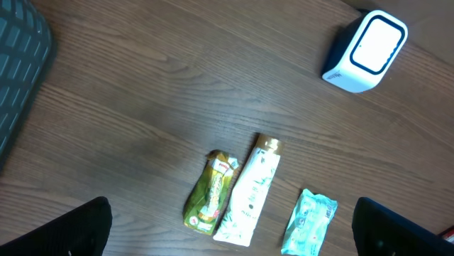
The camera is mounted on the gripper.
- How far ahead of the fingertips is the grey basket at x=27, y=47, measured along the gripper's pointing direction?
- 24.2 cm.
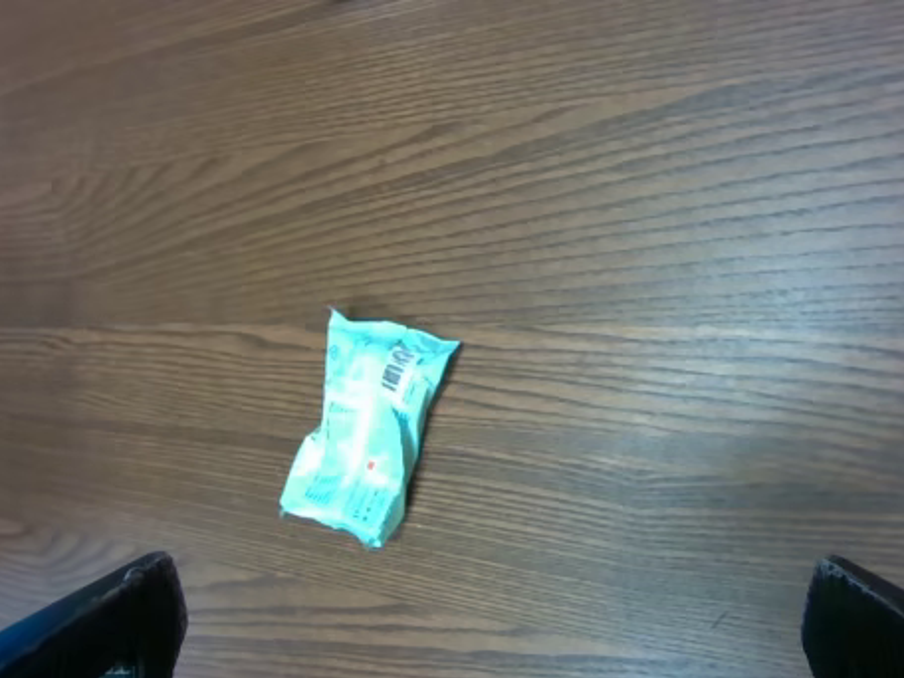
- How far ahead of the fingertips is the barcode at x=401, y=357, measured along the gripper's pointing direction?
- 25.8 cm.
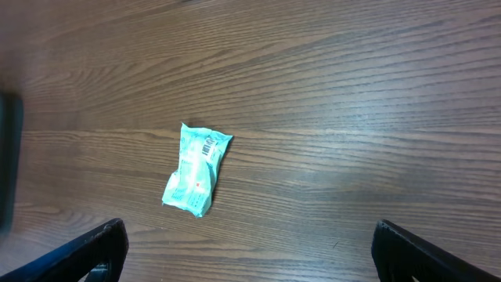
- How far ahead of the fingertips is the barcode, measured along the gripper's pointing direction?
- 26.3 cm.
